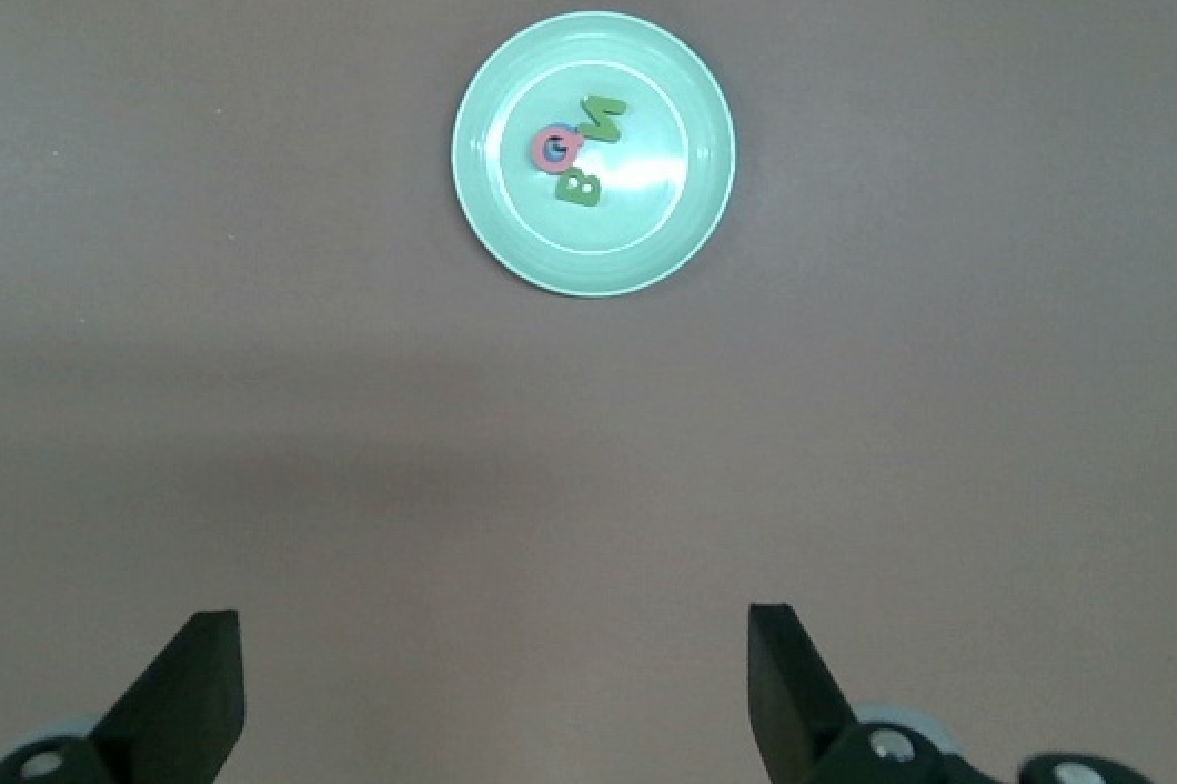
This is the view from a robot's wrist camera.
Query: From this photo, how wide is the green plate? [inches] Digits only.
Result: 7.8
Query: Estimate depth: the green plate. [inches] Digits only.
Result: 24.3
